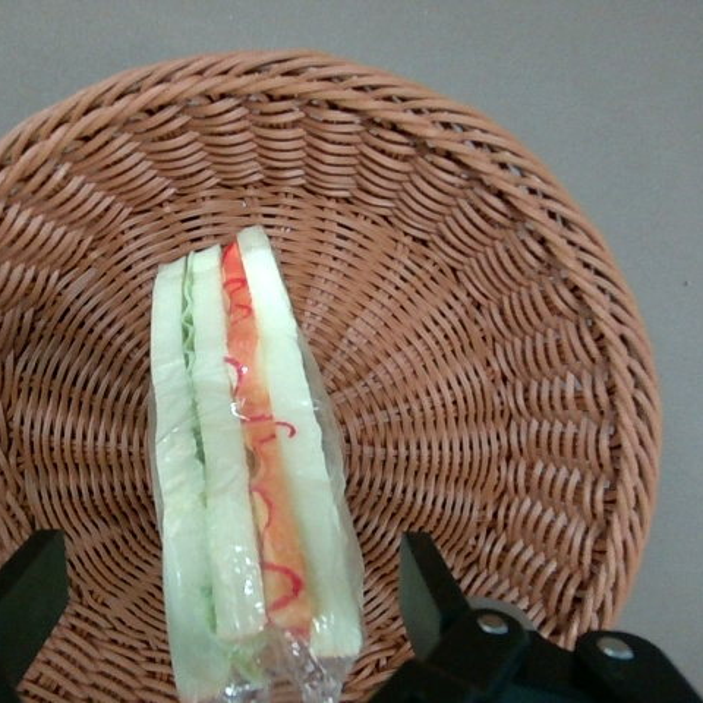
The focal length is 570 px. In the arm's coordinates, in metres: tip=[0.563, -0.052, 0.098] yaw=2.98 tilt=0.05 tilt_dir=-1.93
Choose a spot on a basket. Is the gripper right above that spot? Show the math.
Basket: pixel (495, 339)
Spot straight below the gripper: (237, 541)
Error right in the image ≈ 0.107 m
Error up in the image ≈ 0.051 m
Image right, in the arm's axes = (cos(yaw), sin(yaw)) = (cos(2.98), sin(2.98)) = (-0.987, 0.161)
Image up, in the arm's axes = (-sin(yaw), cos(yaw)) = (-0.161, -0.987)
Move = error right × image right + error up × image up = 0.107 × (-0.987, 0.161) + 0.051 × (-0.161, -0.987) = (-0.114, -0.033) m
Goal = tip + move = (0.563, -0.052) + (-0.114, -0.033) = (0.449, -0.085) m
Length of the move = √((-0.114)² + (-0.033)²) = 0.119 m
Lined up (within 0.02 m)? 0.119 ≥ 0.02, so no
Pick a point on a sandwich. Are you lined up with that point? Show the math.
Sandwich: pixel (245, 470)
Spot straight below the gripper: (237, 541)
Error right in the image ≈ 0.003 m
Error up in the image ≈ 0.024 m
Image right, in the arm's axes = (cos(yaw), sin(yaw)) = (cos(2.98), sin(2.98)) = (-0.987, 0.161)
Image up, in the arm's axes = (-sin(yaw), cos(yaw)) = (-0.161, -0.987)
Move = error right × image right + error up × image up = 0.003 × (-0.987, 0.161) + 0.024 × (-0.161, -0.987) = (-0.007, -0.023) m
Goal = tip + move = (0.563, -0.052) + (-0.007, -0.023) = (0.556, -0.075) m
Length of the move = √((-0.007)² + (-0.023)²) = 0.024 m
Lined up (within 0.02 m)? 0.024 ≥ 0.02, so no
